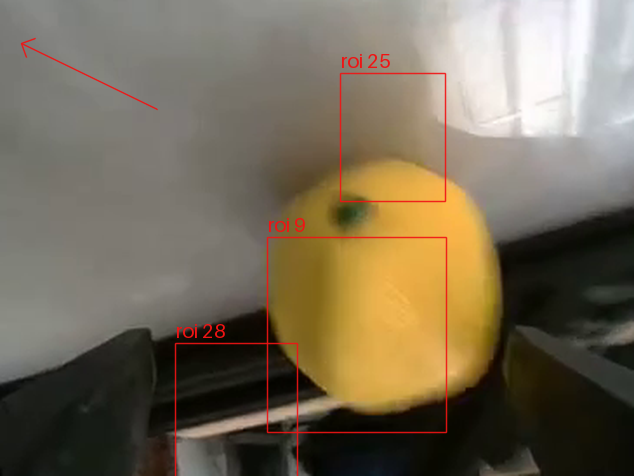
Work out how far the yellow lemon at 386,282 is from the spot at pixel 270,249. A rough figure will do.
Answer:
Straight-line distance, the yellow lemon at 386,282 to the spot at pixel 270,249: 74 millimetres.
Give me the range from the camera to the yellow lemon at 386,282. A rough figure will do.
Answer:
In camera coordinates, the yellow lemon at 386,282 has a depth of 112 millimetres.
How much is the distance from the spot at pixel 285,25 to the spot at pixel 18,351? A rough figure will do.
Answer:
The segment joining the spot at pixel 285,25 and the spot at pixel 18,351 has a length of 190 millimetres.
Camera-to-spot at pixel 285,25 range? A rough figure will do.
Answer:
The distance from the camera to the spot at pixel 285,25 is 104 millimetres.
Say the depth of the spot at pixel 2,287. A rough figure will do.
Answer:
Relative to the camera, the spot at pixel 2,287 sits at a depth of 174 millimetres.
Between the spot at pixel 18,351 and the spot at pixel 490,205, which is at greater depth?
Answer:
Of the two, the spot at pixel 18,351 and the spot at pixel 490,205, the farther is the spot at pixel 18,351.
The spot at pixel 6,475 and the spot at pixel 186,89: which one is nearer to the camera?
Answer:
The spot at pixel 6,475 and the spot at pixel 186,89 differ in depth, and the closer of them is the spot at pixel 6,475.
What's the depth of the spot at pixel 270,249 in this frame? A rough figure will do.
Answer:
Relative to the camera, the spot at pixel 270,249 sits at a depth of 180 millimetres.
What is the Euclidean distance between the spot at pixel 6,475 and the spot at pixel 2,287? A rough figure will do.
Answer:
The estimated distance from the spot at pixel 2,287 to the spot at pixel 6,475 is 135 millimetres.
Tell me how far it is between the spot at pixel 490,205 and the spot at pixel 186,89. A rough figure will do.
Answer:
Straight-line distance, the spot at pixel 490,205 to the spot at pixel 186,89: 104 millimetres.
